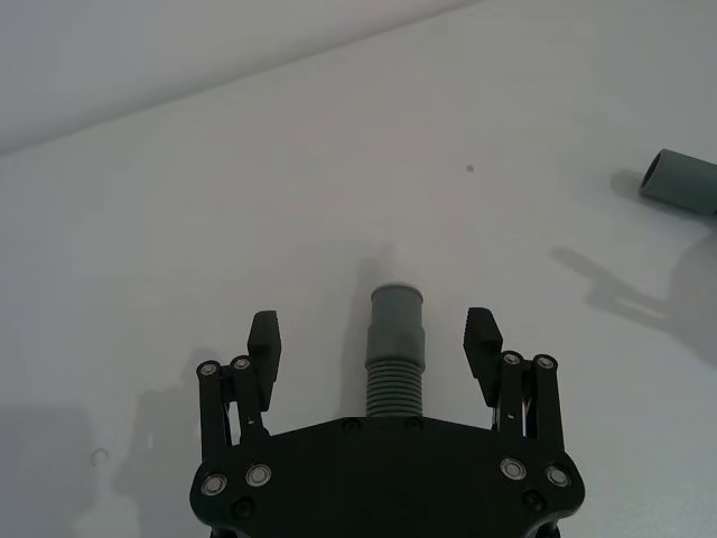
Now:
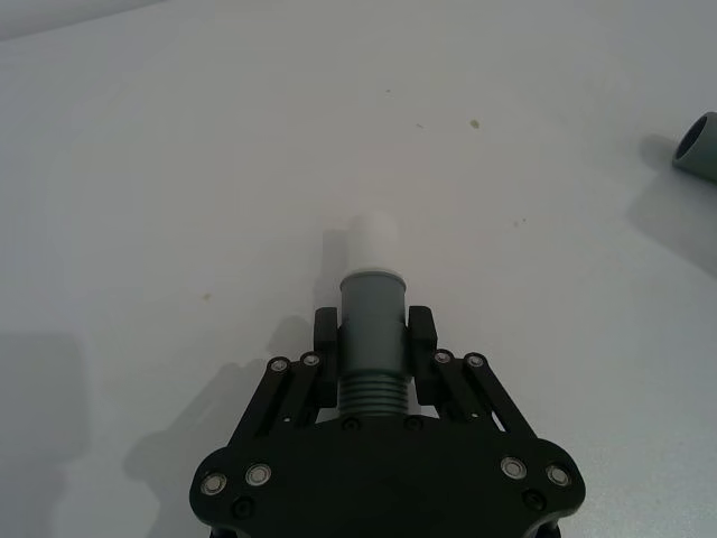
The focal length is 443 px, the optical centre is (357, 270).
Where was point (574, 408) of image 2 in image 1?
hidden
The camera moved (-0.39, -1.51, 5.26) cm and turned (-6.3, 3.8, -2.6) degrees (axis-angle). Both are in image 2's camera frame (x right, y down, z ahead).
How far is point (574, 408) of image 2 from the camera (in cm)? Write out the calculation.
Match in image 1: hidden, so can't triangulate
Depth ≈ 14.9 cm
